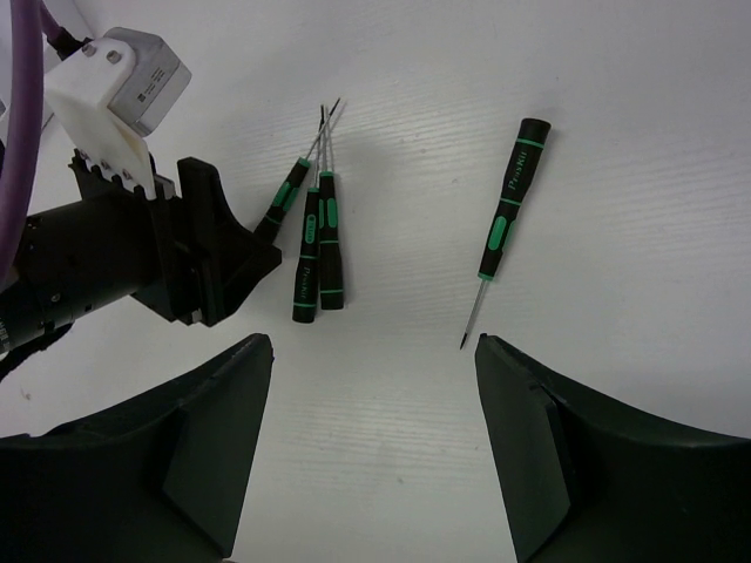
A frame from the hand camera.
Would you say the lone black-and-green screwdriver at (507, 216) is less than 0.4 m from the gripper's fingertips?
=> yep
